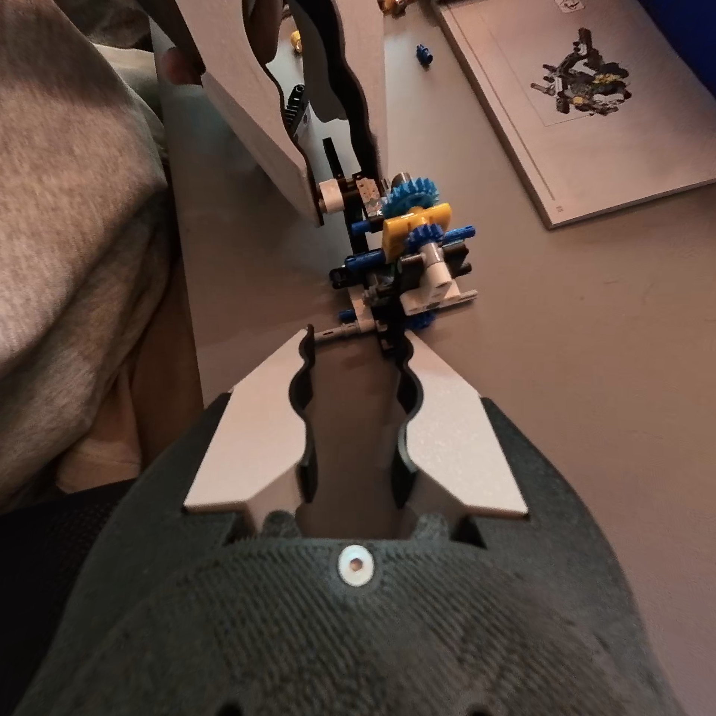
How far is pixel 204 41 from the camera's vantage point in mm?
102

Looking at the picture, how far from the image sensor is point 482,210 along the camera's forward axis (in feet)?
0.568

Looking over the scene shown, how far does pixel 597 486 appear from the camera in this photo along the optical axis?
135 mm

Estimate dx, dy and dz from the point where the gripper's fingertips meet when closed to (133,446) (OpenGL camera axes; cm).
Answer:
(-14.0, -6.9, -3.4)

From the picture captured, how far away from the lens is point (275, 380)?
0.322ft

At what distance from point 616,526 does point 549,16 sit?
31.3cm

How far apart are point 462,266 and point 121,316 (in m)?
0.183

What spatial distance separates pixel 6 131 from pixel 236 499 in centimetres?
19.6

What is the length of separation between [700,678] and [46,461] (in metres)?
0.314

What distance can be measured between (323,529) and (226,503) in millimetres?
87

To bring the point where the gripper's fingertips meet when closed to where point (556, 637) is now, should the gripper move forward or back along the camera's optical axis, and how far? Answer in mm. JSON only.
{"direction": "back", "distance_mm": 110}

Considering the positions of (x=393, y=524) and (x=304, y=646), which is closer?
(x=304, y=646)

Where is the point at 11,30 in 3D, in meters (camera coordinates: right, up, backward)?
(-0.164, 0.155, -0.142)

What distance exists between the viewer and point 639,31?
0.197 metres

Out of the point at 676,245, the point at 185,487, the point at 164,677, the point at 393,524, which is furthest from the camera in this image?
the point at 676,245

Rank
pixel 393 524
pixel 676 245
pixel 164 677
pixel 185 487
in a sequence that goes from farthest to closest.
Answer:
pixel 676 245 → pixel 393 524 → pixel 185 487 → pixel 164 677

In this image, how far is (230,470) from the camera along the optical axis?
7.0 centimetres

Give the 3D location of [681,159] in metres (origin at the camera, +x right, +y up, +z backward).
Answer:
(0.185, 0.113, -0.172)

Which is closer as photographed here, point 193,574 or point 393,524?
point 193,574

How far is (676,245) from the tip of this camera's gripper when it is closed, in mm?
178

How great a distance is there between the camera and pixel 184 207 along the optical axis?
0.182 meters

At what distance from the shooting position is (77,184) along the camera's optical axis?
142mm

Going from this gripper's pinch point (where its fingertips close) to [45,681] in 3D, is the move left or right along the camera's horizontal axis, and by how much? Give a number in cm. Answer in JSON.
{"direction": "left", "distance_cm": 4.3}

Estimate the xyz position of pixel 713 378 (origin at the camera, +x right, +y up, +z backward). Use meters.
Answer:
(0.170, -0.010, -0.144)

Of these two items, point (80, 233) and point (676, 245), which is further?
point (676, 245)

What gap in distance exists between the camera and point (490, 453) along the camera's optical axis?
74 mm

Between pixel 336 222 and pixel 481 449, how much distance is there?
149mm
